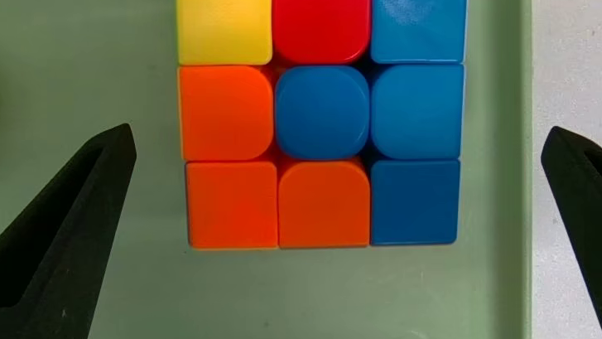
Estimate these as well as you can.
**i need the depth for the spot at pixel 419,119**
10.6cm

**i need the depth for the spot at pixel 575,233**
10.5cm

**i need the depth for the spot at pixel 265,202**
10.7cm

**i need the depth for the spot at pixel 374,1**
10.0cm

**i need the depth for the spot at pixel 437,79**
10.4cm

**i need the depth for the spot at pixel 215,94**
10.3cm

